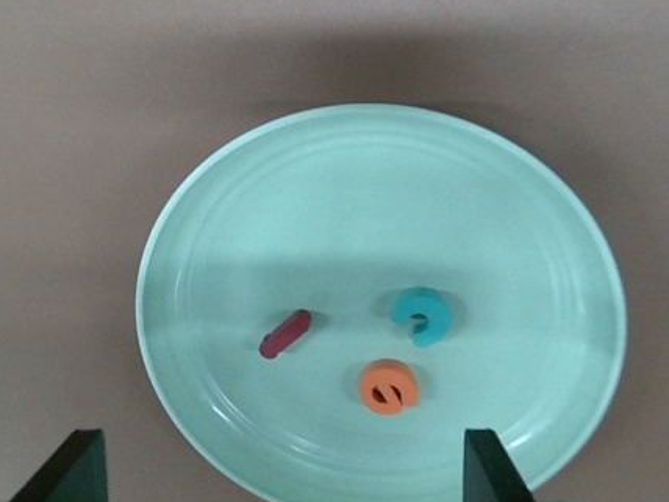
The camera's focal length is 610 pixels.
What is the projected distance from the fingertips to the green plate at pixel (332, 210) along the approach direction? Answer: Approximately 91 millimeters
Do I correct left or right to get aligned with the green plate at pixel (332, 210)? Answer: Right
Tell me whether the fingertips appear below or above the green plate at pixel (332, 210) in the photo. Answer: Below
